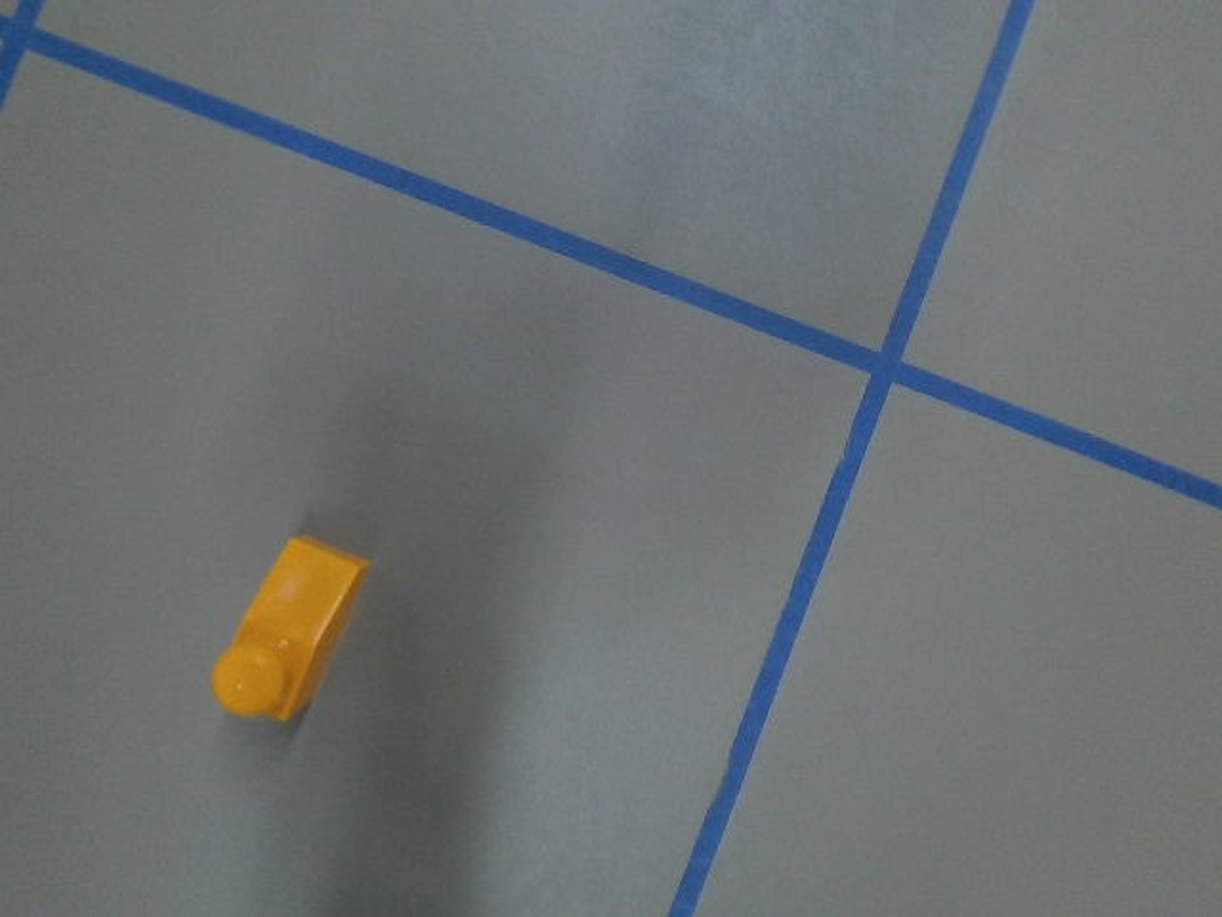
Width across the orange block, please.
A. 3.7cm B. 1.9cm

A

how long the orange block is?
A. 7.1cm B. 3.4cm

A

